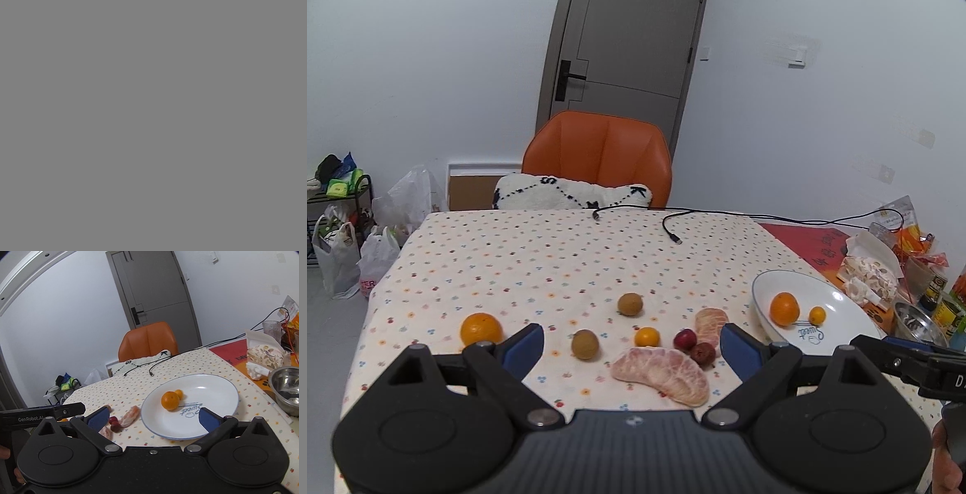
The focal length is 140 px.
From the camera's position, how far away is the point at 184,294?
160.6 centimetres

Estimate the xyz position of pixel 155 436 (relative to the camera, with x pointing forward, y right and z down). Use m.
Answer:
(0.262, 0.003, 0.124)

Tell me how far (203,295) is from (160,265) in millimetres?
762

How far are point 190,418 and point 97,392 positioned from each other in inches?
16.68

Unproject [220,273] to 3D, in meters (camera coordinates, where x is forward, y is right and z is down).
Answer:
(0.813, 0.541, -0.816)

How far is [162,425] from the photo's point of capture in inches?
10.76

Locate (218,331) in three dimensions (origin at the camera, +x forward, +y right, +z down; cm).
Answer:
(127.7, 66.8, -45.0)

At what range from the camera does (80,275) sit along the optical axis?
1.349 metres

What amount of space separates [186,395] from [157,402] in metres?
0.074

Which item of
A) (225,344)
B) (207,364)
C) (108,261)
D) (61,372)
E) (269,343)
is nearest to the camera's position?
(269,343)

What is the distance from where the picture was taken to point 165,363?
24.07 inches

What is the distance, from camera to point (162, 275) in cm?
148.4

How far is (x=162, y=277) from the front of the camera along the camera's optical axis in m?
1.499

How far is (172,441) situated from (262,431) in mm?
199

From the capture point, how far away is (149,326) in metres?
1.049

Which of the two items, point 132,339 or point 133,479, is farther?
point 132,339

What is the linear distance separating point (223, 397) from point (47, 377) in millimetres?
2458

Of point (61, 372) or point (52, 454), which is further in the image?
point (61, 372)

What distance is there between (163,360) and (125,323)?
1262 millimetres

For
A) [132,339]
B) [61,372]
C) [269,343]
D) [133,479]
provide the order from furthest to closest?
[61,372] > [132,339] > [269,343] > [133,479]

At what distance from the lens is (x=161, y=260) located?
4.588ft

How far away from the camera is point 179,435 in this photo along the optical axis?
233 mm
